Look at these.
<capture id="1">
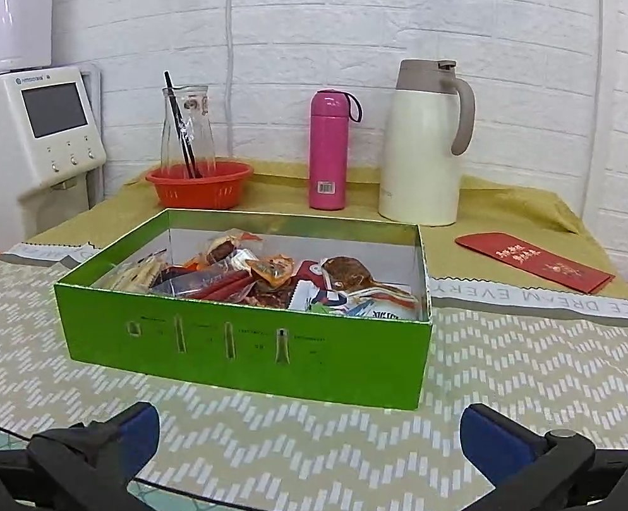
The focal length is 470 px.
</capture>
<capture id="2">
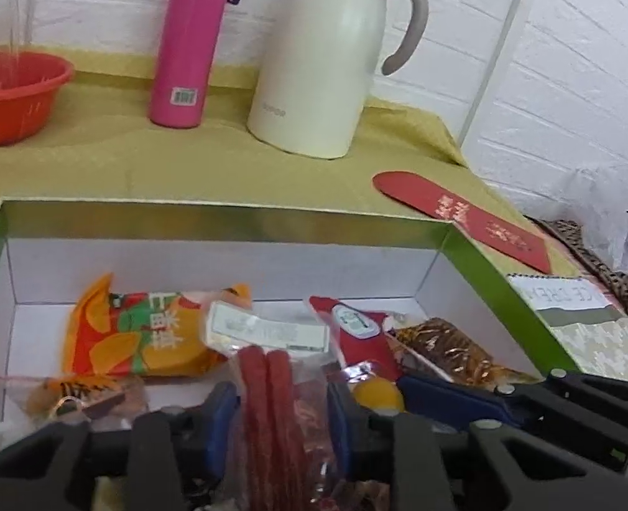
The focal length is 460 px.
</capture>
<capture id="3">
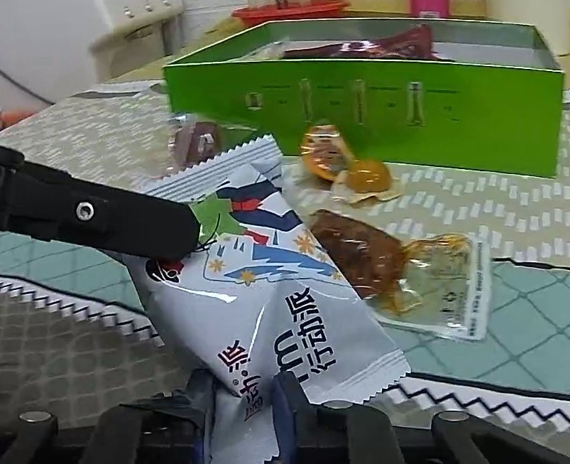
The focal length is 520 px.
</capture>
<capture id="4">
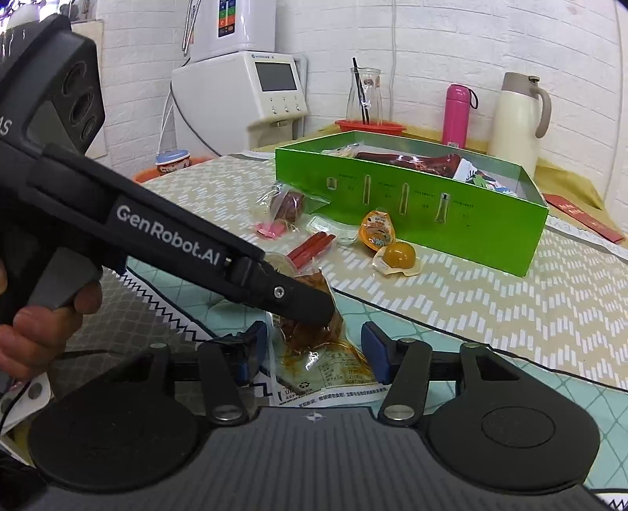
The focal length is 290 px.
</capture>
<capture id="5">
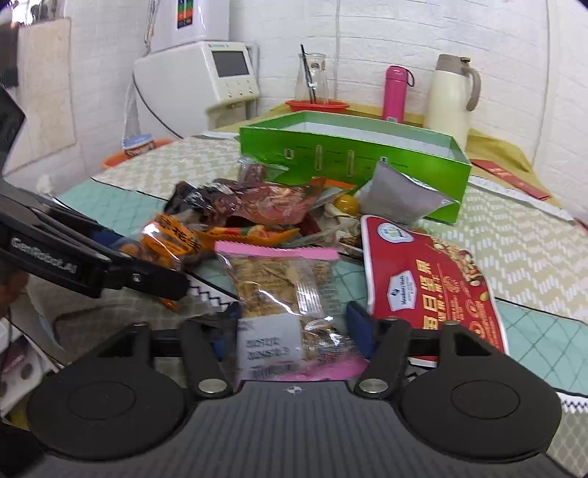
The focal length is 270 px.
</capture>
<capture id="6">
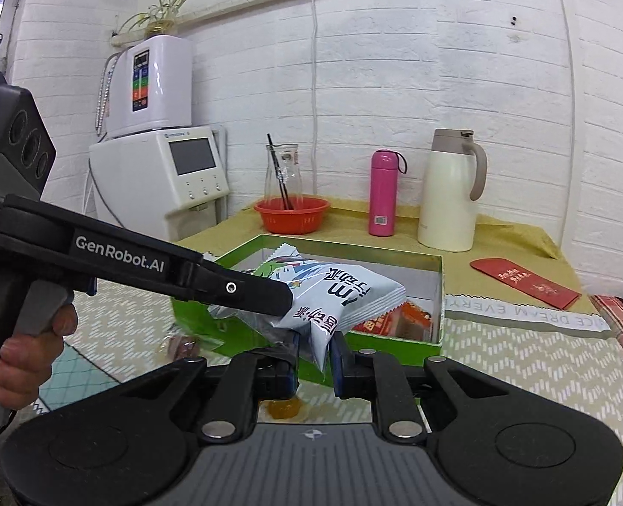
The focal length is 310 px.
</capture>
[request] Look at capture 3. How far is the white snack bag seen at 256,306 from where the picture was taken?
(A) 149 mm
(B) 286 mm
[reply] A
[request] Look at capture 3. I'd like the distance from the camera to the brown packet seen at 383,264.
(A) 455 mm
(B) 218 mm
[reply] B
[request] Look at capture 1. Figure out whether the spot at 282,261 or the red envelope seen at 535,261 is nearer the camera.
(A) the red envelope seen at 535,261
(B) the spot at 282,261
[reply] B
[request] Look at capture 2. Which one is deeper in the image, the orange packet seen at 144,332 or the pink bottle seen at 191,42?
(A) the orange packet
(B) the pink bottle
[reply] B
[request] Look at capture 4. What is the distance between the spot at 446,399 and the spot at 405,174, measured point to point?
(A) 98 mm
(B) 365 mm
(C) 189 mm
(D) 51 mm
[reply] C
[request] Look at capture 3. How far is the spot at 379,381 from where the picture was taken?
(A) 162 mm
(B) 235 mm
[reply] A
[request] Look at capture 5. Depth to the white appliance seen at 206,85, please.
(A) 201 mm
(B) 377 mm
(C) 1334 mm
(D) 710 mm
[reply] D
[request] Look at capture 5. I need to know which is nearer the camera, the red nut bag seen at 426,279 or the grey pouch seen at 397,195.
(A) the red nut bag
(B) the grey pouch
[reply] A
